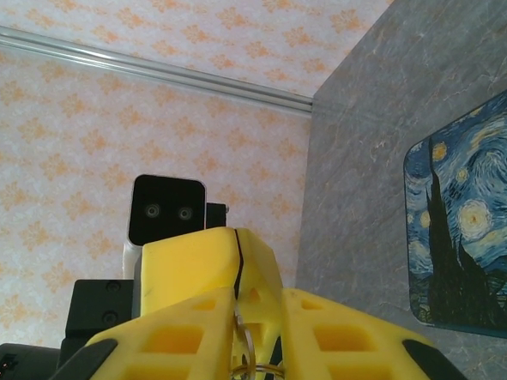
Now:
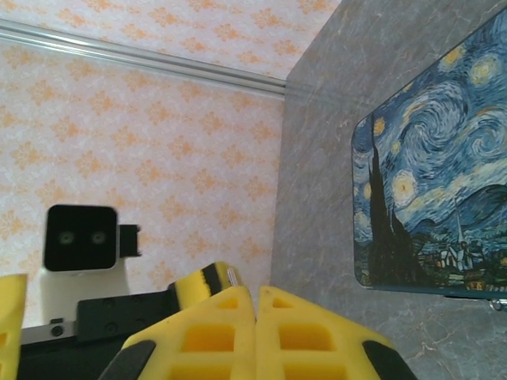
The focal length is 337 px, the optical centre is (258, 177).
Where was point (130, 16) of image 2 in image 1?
[162, 33]
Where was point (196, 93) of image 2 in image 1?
[223, 108]
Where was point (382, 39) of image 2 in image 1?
[424, 59]
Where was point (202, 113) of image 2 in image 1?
[228, 129]
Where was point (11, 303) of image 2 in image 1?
moved
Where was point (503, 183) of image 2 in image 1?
out of view
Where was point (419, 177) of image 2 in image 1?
[494, 209]
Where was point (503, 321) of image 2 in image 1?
out of view
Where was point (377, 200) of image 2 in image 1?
[438, 229]
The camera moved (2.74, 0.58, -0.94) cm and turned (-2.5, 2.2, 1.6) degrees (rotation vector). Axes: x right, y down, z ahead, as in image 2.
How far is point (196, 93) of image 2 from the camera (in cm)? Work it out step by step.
In image 1: (223, 108)
Lens distortion: small
With the camera's turn undone = (223, 108) rotated by (2.5, -2.2, -1.6) degrees = (207, 93)
Disparity in x = 207 − 196 = 11 px
Pixels from centre = 207 − 258 = -51 px
Depth = (focal length × move right − pixels from centre × move ahead) / disparity = (337 × 2.74 − (-51) × (-0.94)) / 11 = (923.38 − 47.94) / 11 = 875.44 / 11 = 79.6 cm
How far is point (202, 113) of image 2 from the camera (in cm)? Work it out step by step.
In image 1: (228, 129)
Lens distortion: small
With the camera's turn undone = (228, 129) rotated by (2.5, -2.2, -1.6) degrees = (213, 115)
Disparity in x = 213 − 202 = 11 px
Pixels from centre = 213 − 258 = -45 px
Depth = (focal length × move right − pixels from centre × move ahead) / disparity = (337 × 2.74 − (-45) × (-0.94)) / 11 = (923.38 − 42.3) / 11 = 881.08 / 11 = 80.1 cm
